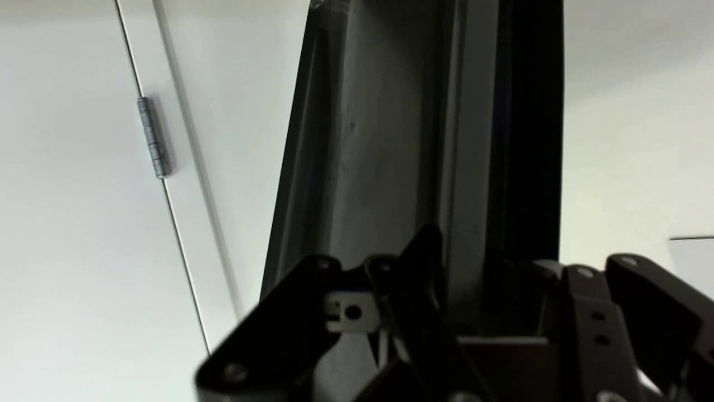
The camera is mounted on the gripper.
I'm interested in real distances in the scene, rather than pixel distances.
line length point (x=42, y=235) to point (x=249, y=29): 452 millimetres
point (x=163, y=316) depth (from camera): 604 millimetres
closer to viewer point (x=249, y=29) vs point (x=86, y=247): point (x=86, y=247)
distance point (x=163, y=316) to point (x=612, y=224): 683 millimetres
